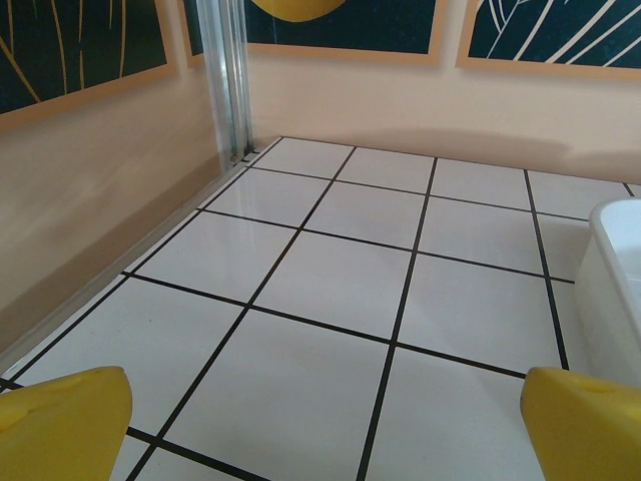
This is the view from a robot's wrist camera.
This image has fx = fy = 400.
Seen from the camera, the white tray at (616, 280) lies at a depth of 20.2 centimeters.
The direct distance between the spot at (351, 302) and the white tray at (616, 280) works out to 15.1 centimeters.
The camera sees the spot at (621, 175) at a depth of 42.7 centimeters.
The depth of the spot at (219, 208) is 37.6 centimeters.
